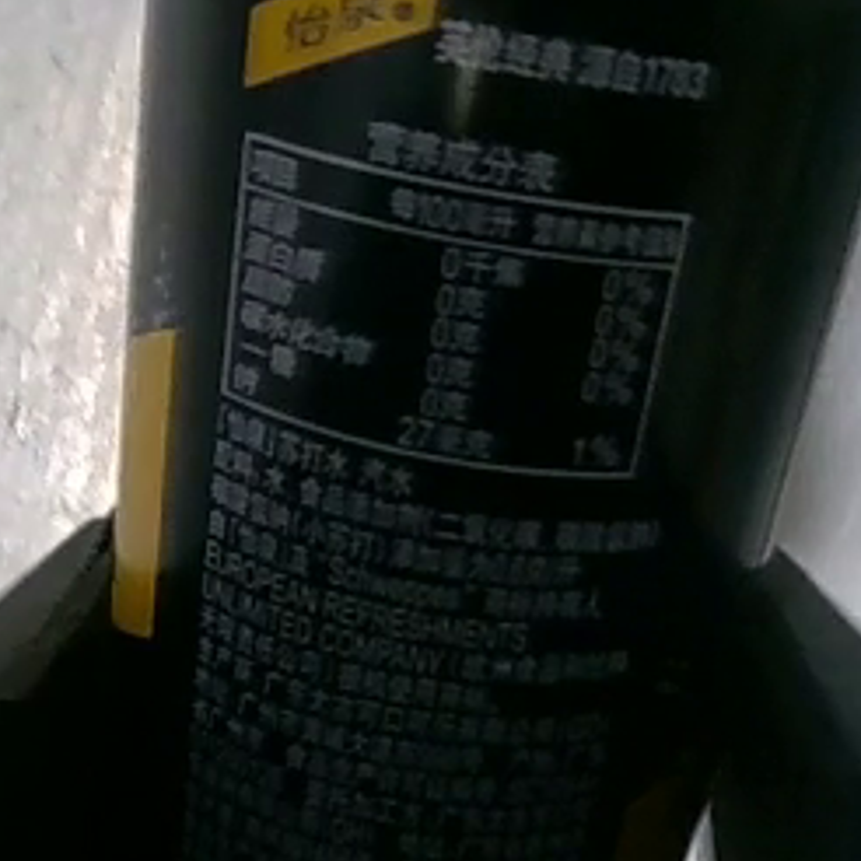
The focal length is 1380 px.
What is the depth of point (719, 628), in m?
0.105
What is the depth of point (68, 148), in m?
0.140
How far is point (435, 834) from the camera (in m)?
0.096
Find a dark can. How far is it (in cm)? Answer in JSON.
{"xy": [533, 19], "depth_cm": 8.1}
